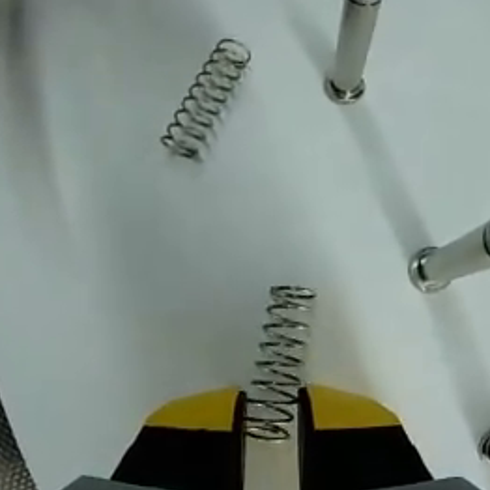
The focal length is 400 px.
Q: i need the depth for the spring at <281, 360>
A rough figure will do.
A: I'd estimate 0.13 metres.
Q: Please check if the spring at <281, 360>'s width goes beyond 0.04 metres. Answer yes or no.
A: No
